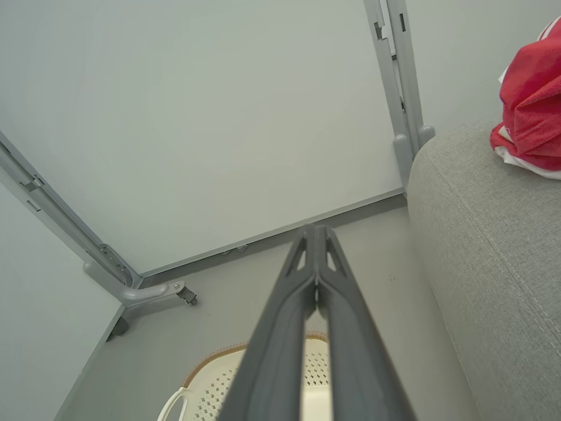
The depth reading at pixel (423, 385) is 466 mm.
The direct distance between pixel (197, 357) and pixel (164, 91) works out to 658 mm.
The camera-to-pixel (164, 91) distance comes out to 703 mm.
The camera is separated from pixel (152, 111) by 730 mm.
